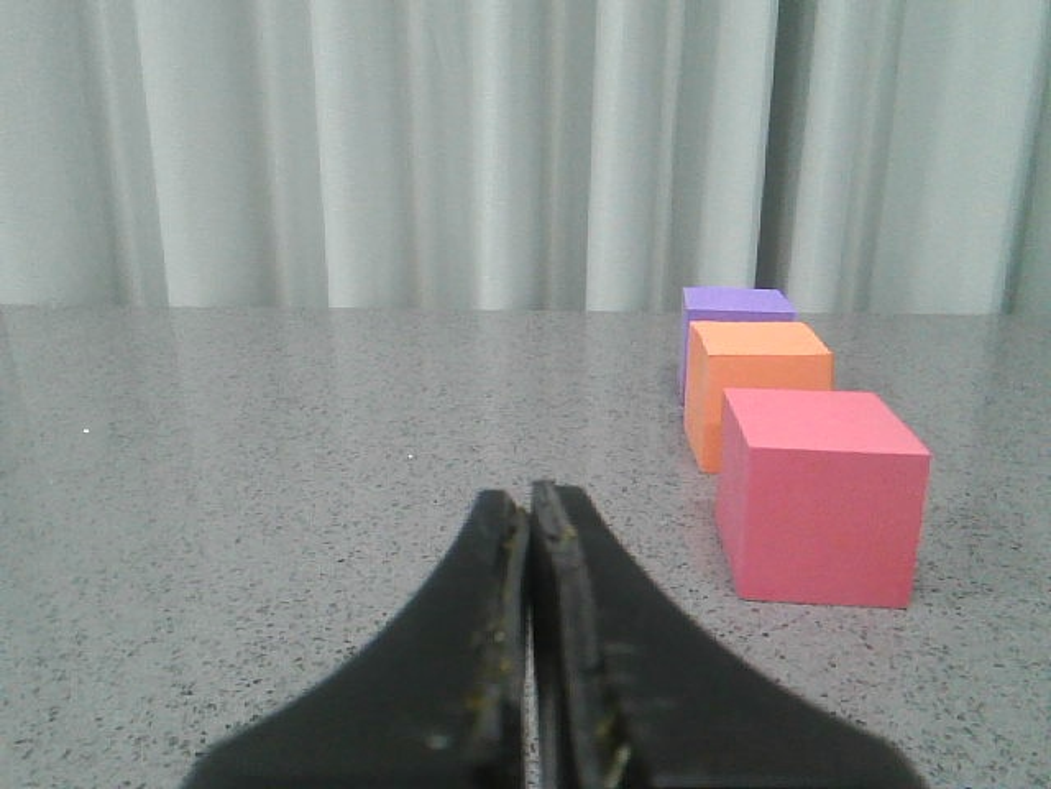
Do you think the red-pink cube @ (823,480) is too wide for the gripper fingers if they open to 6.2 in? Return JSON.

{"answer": false}

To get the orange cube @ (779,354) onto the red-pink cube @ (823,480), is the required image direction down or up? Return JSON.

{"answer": "down"}

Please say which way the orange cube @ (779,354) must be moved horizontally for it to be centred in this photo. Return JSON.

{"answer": "left"}

